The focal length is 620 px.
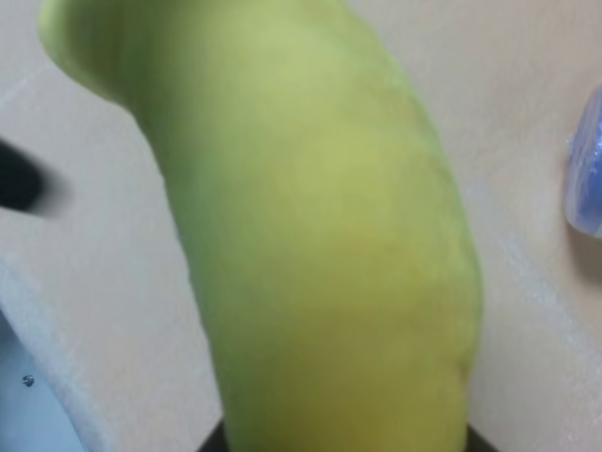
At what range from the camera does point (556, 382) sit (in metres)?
0.268

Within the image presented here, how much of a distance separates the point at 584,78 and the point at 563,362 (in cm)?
13.4

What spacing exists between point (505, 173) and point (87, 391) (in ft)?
0.770

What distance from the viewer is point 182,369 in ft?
1.016

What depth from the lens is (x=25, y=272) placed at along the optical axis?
0.341 metres

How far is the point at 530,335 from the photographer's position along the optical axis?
0.274 m

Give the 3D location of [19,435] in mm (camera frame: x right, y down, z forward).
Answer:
(-240, 179, 537)

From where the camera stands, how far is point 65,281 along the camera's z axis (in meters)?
0.334

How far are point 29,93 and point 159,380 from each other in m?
0.184

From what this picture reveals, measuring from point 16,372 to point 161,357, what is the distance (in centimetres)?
30.3

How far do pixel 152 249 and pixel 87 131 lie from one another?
0.266ft

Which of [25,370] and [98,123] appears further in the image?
[25,370]

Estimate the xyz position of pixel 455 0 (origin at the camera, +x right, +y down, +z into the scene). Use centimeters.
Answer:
(7.9, -11.6, 31.9)

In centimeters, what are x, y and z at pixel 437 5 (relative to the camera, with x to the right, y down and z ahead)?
(7.0, -11.4, 32.0)

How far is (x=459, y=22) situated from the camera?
0.315 m

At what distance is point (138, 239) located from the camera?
330mm

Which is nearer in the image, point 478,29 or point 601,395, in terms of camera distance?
point 601,395

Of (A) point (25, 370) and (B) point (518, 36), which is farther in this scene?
(A) point (25, 370)

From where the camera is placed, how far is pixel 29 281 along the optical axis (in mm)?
340

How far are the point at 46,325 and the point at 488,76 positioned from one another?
263mm

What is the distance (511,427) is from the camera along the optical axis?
26.7 centimetres

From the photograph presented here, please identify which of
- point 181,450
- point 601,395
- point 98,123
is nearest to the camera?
point 601,395

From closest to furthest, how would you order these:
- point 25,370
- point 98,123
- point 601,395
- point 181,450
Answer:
point 601,395, point 181,450, point 98,123, point 25,370
